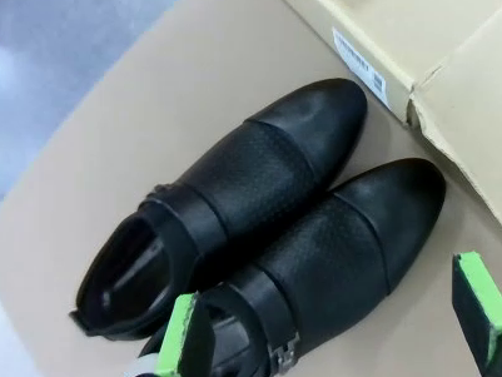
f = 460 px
- What would you say the width of the shoes is? Use m. Leave out the unit.
= 0.07
